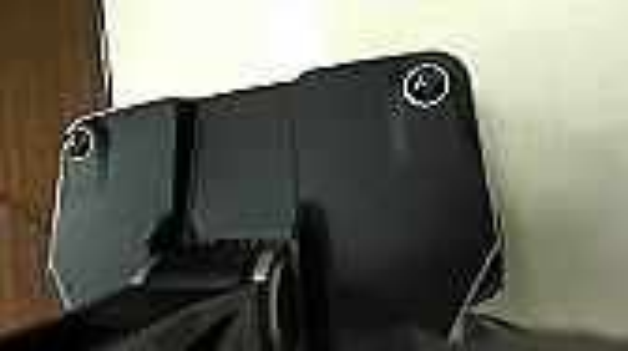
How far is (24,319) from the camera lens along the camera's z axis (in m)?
0.887

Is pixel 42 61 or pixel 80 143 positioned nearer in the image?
pixel 80 143

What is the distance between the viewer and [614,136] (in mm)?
607

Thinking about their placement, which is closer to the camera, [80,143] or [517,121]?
[80,143]

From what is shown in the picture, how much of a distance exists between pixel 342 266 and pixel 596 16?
0.678 m

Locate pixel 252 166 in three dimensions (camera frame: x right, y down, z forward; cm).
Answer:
(-8.7, -1.3, 48.5)

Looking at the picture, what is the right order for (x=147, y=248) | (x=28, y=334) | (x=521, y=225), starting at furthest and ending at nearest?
(x=521, y=225), (x=147, y=248), (x=28, y=334)

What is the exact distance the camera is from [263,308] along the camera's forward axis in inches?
12.78

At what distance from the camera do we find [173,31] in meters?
0.831

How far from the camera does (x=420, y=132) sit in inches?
15.76

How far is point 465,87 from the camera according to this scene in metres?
0.396

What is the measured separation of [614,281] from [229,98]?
0.728 meters

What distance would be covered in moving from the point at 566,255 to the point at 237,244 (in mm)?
584

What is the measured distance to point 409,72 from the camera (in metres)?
0.406

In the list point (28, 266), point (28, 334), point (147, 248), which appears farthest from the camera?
point (28, 266)

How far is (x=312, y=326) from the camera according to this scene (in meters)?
0.392

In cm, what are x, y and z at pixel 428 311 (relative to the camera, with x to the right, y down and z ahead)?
(12.6, 14.9, 36.9)

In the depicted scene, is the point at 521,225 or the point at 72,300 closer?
the point at 72,300

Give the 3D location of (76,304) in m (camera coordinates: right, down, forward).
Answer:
(-0.338, 0.185, 0.483)

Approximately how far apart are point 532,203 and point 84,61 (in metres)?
1.112

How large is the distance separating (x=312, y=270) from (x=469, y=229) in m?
0.183

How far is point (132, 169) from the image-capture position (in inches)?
20.08

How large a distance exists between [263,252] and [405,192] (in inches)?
6.92
